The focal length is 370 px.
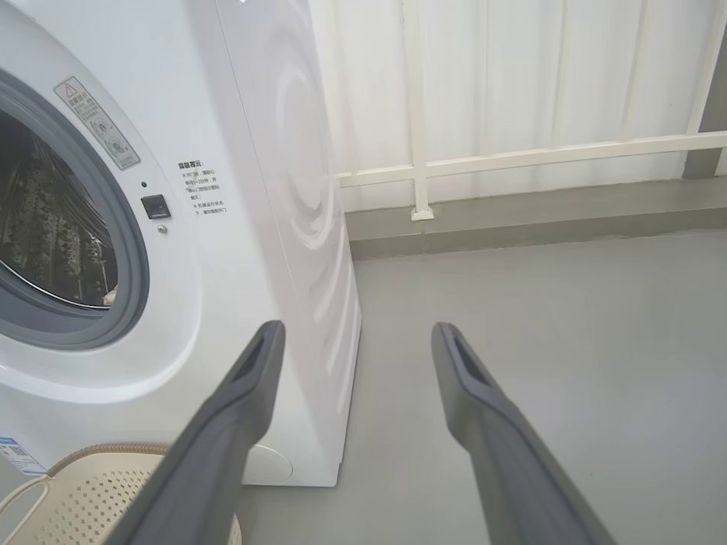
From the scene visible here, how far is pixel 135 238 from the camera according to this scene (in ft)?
1.21

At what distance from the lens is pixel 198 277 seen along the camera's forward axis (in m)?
0.37

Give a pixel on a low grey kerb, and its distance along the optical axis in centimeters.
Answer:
(582,212), 117.6 centimeters

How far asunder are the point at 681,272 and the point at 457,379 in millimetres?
1159

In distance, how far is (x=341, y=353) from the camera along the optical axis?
0.65 meters

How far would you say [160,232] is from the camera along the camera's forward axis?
1.187 feet

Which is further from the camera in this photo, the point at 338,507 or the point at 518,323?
the point at 518,323

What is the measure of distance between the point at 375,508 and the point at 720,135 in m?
1.45

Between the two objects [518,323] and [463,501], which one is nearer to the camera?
[463,501]

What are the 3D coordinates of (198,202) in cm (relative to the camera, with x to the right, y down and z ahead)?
(-14.7, -6.2, 32.5)

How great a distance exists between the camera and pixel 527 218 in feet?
3.92

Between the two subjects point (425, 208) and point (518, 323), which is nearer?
point (518, 323)

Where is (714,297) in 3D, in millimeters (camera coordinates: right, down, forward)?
(795, 57, 847)

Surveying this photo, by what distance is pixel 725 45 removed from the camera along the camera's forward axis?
1.03 metres

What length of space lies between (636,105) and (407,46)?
70.5 centimetres

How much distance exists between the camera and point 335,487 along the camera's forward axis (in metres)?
0.56

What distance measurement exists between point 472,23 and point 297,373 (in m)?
1.13

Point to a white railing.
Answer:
(544,154)

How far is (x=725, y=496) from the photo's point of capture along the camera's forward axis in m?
0.47
